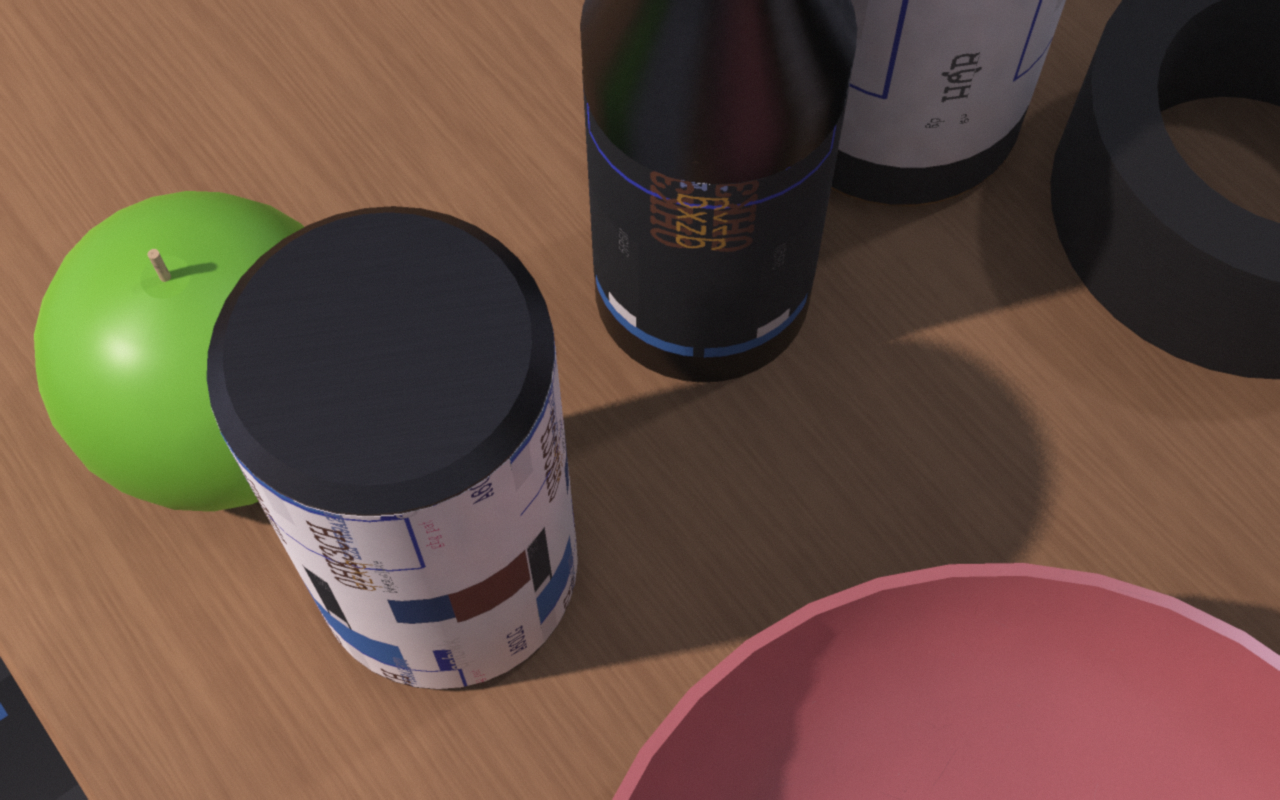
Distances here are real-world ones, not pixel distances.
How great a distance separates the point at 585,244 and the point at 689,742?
0.519 feet

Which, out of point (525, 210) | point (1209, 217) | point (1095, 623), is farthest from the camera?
point (525, 210)

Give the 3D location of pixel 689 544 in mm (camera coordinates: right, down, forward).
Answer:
(13, 37, 419)

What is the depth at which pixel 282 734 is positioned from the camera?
0.398m

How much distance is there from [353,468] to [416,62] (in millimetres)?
222

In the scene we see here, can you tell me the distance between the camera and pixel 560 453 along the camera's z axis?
0.339 meters

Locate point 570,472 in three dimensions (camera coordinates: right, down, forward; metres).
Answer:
(-0.018, 0.019, 0.428)

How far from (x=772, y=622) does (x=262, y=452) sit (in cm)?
15.9

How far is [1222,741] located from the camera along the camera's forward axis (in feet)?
1.214

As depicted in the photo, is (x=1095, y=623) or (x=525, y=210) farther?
(x=525, y=210)

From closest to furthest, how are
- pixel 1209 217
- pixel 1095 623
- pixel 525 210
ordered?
1. pixel 1095 623
2. pixel 1209 217
3. pixel 525 210

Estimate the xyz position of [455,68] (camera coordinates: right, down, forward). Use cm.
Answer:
(-5.5, -9.8, 48.5)

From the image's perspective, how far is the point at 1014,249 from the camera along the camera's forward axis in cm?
45.7

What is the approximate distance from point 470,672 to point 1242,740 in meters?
0.178

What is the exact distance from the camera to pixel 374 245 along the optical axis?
1.038 feet

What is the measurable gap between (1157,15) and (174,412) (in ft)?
0.890

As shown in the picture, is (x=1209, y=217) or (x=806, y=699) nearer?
(x=806, y=699)

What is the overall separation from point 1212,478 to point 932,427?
7.3cm

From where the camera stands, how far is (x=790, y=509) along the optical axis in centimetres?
42.3

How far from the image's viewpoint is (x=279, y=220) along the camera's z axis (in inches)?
15.44

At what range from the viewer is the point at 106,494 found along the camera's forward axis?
1.397ft

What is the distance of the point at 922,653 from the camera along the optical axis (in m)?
0.377
